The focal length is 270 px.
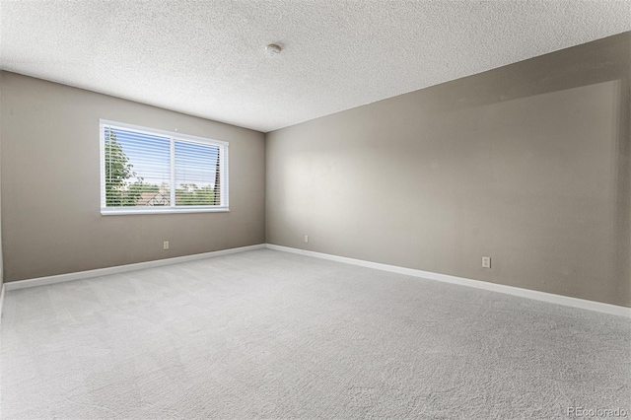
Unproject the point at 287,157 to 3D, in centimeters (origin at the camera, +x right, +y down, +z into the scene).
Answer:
(-57, -107, 544)

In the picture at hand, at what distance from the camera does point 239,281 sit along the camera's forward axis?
3.45 metres

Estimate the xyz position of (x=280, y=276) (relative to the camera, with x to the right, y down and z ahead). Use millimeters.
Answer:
(-481, 914, 3678)

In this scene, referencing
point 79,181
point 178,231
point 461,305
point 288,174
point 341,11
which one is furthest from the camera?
point 288,174

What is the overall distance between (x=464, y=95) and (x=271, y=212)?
4.01m

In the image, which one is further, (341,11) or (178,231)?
(178,231)

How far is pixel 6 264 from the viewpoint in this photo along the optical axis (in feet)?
10.0

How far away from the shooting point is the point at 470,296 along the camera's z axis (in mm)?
2900

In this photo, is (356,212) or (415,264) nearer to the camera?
(415,264)

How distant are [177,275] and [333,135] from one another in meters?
3.27

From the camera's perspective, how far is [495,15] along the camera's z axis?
7.08ft

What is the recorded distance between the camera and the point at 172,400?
4.51ft

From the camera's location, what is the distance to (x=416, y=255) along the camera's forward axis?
3.70 metres

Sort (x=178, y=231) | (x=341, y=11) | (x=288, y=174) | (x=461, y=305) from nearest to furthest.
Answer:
(x=341, y=11) → (x=461, y=305) → (x=178, y=231) → (x=288, y=174)

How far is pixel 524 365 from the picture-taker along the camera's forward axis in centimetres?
168

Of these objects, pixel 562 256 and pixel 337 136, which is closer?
pixel 562 256

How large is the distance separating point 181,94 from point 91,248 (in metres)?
2.45

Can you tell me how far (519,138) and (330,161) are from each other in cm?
265

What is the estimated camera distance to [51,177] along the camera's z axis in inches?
131

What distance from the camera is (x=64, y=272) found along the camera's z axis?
3.43m

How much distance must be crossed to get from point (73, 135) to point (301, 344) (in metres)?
3.93

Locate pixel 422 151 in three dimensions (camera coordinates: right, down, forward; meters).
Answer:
(1.46, -0.80, 3.65)

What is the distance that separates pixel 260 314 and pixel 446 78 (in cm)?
343
